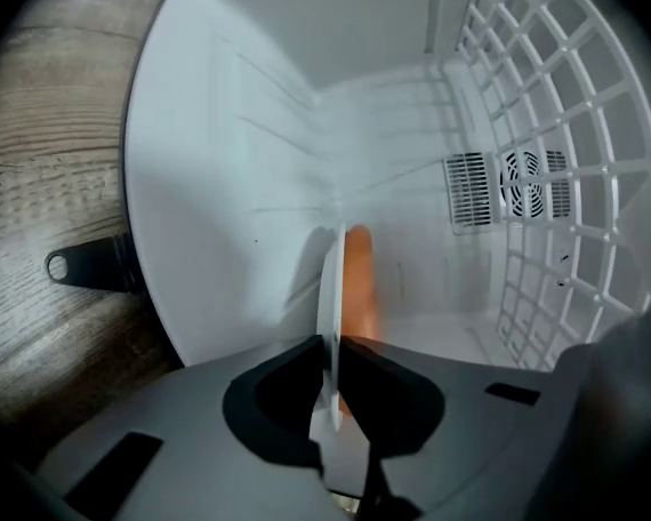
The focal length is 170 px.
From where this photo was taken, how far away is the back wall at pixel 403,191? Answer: 17.8 centimetres
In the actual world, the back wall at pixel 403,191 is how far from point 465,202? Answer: 7.4 centimetres
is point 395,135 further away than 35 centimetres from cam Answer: Nope
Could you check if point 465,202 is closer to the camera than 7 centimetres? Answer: Nope
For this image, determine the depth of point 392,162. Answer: 17.3 centimetres
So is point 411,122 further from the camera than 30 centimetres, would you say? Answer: Nope
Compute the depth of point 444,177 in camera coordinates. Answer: 16.0 centimetres
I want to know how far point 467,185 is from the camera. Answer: 15.2 centimetres
